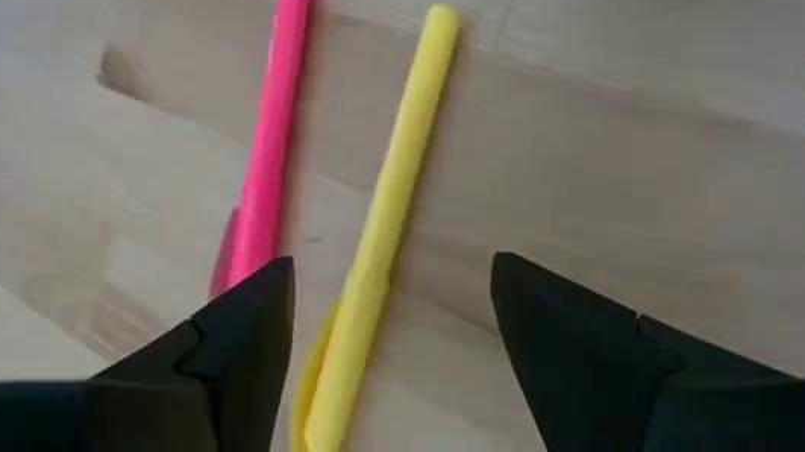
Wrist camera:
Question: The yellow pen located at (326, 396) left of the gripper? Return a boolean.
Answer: True

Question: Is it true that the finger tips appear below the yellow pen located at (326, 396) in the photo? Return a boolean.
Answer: False.

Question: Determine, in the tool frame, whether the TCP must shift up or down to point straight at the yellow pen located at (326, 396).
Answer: Down.

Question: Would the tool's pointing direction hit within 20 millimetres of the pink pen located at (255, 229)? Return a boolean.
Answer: False

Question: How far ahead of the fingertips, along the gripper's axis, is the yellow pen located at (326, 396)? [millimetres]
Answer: Approx. 13 millimetres.

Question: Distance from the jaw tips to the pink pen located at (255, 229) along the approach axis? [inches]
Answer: Approx. 1.6 inches.

